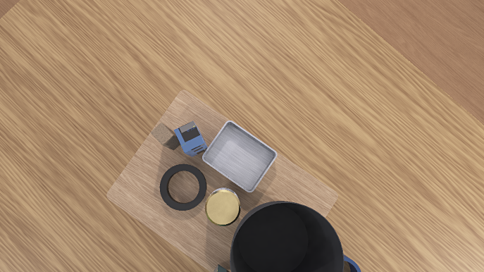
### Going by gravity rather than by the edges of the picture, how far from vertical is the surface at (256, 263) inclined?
90 deg

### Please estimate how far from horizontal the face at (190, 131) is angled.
0 deg

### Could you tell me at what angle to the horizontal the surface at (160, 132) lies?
0 deg

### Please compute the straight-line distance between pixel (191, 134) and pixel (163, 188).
17.6 centimetres

